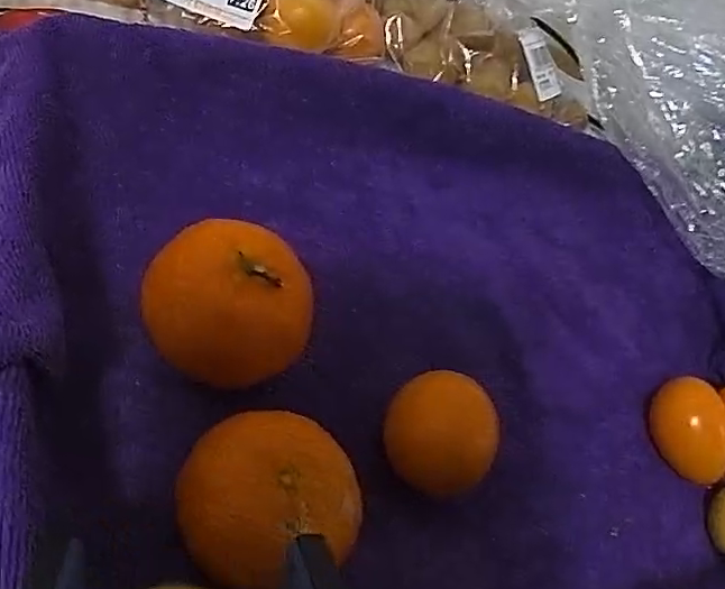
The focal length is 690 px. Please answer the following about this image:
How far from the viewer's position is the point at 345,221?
238 millimetres

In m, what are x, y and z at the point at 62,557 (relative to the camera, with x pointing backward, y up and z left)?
(-0.092, -0.040, 0.044)

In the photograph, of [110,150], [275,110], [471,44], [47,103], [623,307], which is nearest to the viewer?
[47,103]

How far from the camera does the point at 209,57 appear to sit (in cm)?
21.5

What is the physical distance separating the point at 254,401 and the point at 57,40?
12.3cm

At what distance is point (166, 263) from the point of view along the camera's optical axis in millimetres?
157

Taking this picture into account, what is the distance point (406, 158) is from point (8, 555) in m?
0.21

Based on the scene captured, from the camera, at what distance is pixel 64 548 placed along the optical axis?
3.70 inches

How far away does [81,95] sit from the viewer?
191 mm

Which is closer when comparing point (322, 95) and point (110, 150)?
point (110, 150)

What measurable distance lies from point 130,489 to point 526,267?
18.0 cm

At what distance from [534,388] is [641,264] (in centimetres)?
12.3

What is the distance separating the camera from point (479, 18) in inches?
12.49

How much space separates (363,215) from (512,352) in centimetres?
7.0

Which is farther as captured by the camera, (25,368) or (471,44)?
(471,44)

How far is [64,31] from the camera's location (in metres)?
0.19

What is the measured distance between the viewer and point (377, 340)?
0.691 ft

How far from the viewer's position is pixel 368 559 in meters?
0.17

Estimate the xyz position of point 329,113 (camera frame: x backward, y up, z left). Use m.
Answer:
(-0.243, 0.065, 0.010)

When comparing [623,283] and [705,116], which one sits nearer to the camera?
[623,283]

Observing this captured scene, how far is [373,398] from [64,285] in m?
0.09

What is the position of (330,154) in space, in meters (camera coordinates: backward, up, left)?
(-0.248, 0.051, 0.010)

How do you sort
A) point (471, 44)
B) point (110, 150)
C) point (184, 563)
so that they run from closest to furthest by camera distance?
1. point (184, 563)
2. point (110, 150)
3. point (471, 44)
